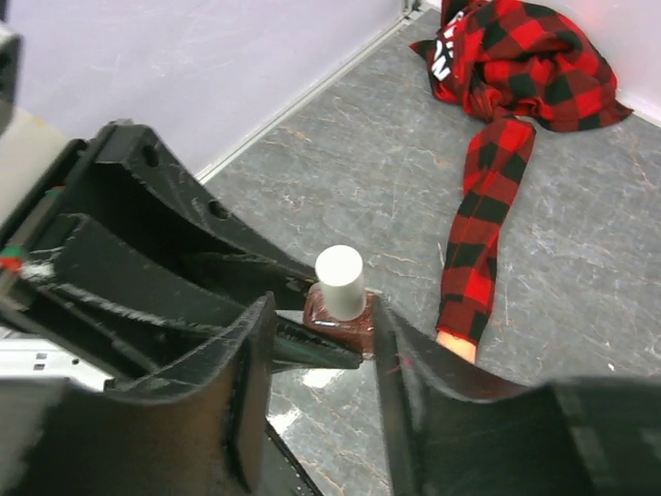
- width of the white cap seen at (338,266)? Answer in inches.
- 0.6in
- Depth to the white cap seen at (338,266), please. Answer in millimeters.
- 136mm
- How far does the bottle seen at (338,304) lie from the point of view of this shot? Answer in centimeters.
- 14.5cm
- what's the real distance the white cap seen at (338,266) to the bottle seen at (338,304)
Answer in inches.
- 0.7in
